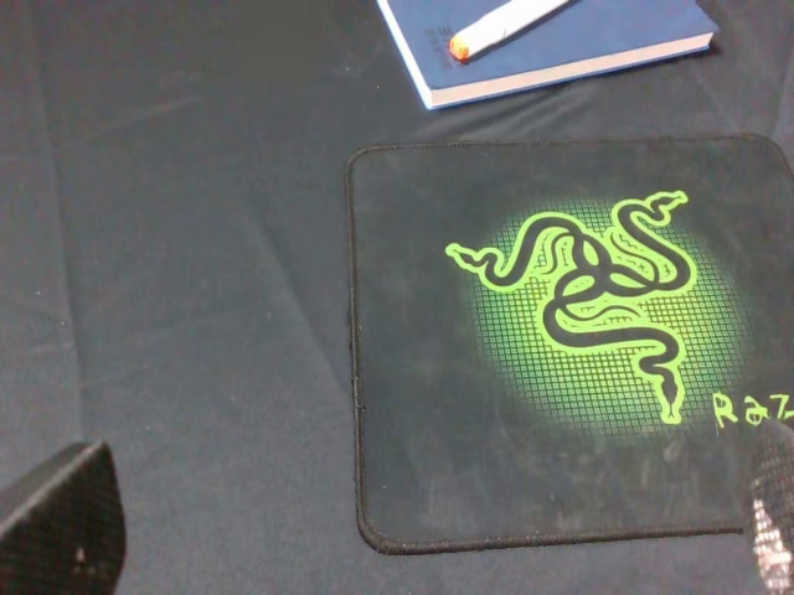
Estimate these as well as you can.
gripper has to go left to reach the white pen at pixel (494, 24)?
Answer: no
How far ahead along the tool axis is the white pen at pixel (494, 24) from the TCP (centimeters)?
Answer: That'd be 42 cm.
